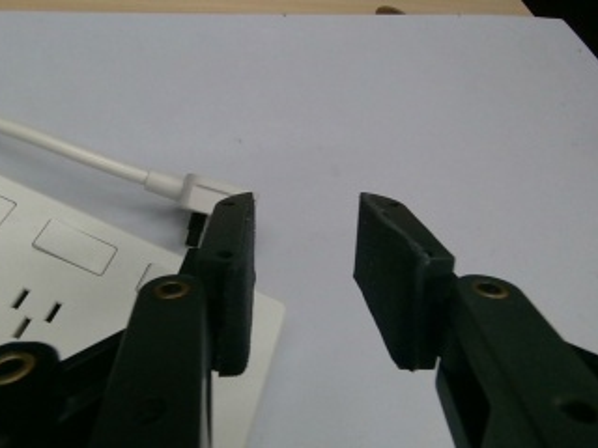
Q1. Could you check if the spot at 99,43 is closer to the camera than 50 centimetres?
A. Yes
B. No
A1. A

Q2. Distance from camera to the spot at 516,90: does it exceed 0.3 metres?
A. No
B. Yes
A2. B

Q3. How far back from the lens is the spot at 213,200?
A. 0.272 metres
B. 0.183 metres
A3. B

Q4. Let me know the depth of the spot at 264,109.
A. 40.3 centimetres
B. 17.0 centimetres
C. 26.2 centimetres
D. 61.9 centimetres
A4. C

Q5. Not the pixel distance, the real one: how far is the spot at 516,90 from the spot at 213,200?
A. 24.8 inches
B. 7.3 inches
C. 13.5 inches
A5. C

